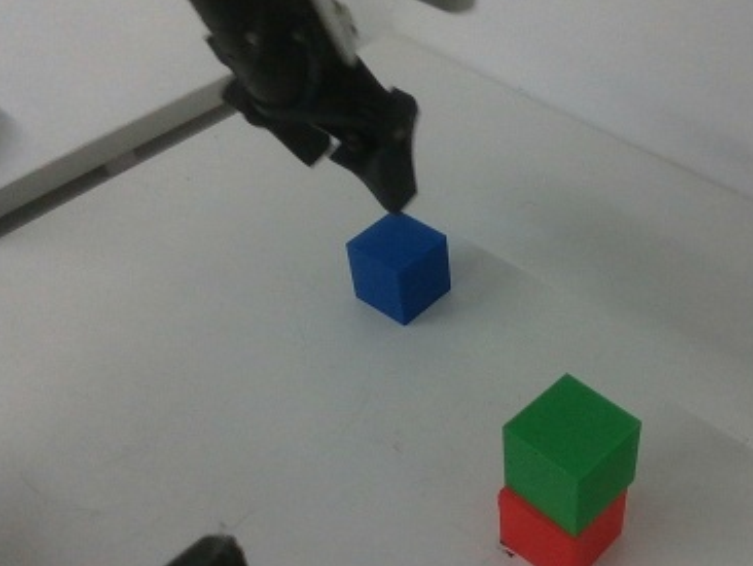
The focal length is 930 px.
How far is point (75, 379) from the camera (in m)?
0.634
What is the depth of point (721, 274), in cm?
68.1
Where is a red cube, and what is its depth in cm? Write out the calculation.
Pixel: (558, 552)
Opposite edges: (501, 536), (614, 540)
Apparent size = √((614 − 501)² + (540 − 536)²) = 113 px
Real size ≈ 6.4 cm
Depth = focal length × real size ÷ apparent size = 930 × 6.4 ÷ 113 = 52.7 cm
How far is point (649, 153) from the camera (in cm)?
77.9
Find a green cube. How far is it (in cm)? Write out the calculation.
Pixel: (572, 433)
Opposite edges: (529, 502), (610, 401)
Apparent size = √((610 − 529)² + (502 − 401)²) = 129 px
Real size ≈ 6.9 cm
Depth = focal length × real size ÷ apparent size = 930 × 6.9 ÷ 129 = 49.7 cm
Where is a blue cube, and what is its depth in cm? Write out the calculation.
Pixel: (398, 248)
Opposite edges: (359, 298), (441, 232)
Apparent size = √((441 − 359)² + (298 − 232)²) = 105 px
Real size ≈ 7.7 cm
Depth = focal length × real size ÷ apparent size = 930 × 7.7 ÷ 105 = 68.2 cm
